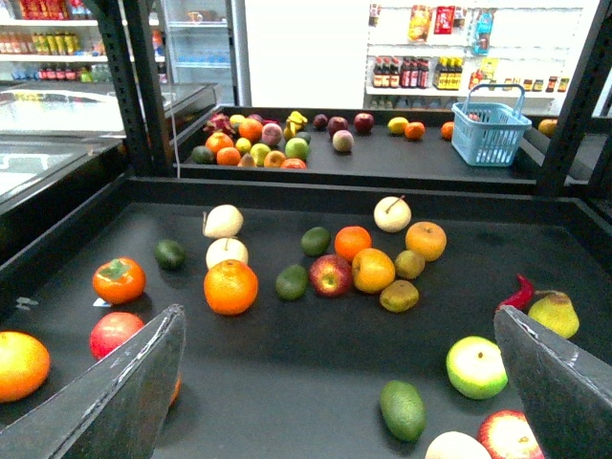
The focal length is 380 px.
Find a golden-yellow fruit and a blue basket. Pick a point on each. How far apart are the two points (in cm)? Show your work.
Golden-yellow fruit: at (373, 270), depth ≈ 71.4 cm
Blue basket: at (489, 132), depth ≈ 122.9 cm
Difference in the image plane ≈ 61.4 cm
Depth difference = 122.9 − 71.4 = 51.5 cm
Total distance = √(difference in the image plane² + depth difference²) = √(61.4² + 51.5²) = 80.1 cm
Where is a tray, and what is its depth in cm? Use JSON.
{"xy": [287, 373], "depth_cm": 58.3}
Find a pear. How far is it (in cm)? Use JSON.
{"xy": [554, 315], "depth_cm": 61.4}
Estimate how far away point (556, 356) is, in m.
0.078
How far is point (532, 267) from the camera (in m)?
0.806
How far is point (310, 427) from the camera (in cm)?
50.9
